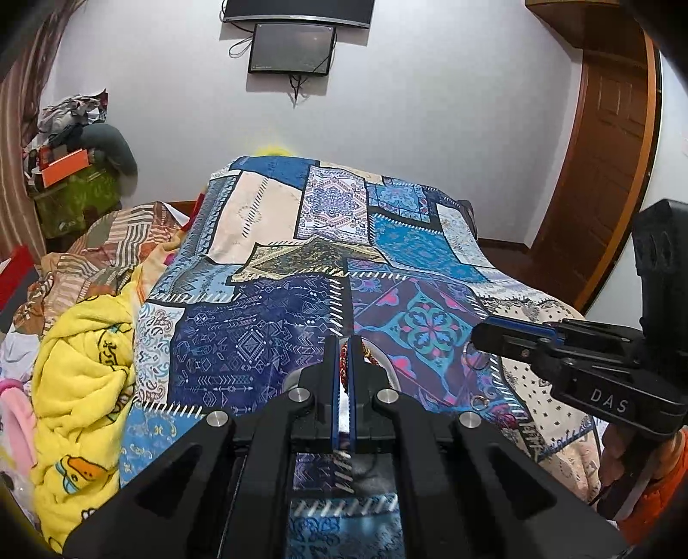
Determine the additional camera distance of point 504,220 over point 285,274. [centimeters] Number only.
145.1
Tell me how far into the scene point 308,112 sits, measured from the camera. [centimeters] Number only.
117.1
Find the distance between point 149,447 and the camera. [centimeters] Number only.
18.6
